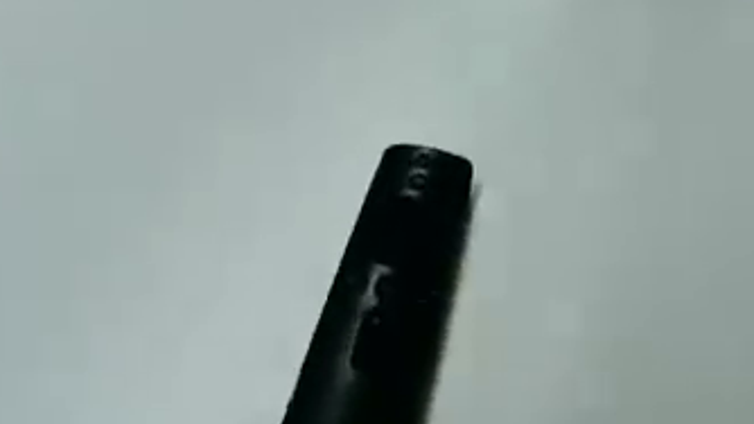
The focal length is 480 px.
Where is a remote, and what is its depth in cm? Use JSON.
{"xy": [371, 350], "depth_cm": 14.8}
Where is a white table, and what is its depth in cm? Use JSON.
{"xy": [48, 215], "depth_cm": 19.2}
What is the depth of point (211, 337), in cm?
16.5
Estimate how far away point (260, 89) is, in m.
0.244
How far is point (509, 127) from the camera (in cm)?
23.3
